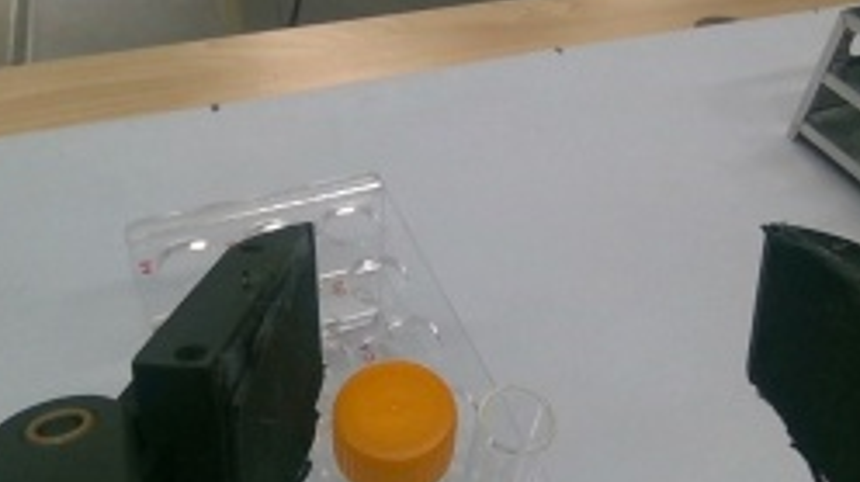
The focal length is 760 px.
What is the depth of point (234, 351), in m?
0.074
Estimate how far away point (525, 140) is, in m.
0.382
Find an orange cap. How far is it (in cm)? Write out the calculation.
Position in the image: (397, 452)
Endpoints: (334, 428), (456, 428)
Apparent size = 456 - 334 = 122 px
Physical size ≈ 2.0 cm
Depth = focal length × physical size / apparent size = 760 × 2.0 / 122 = 12.5 cm
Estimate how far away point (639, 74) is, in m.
0.433
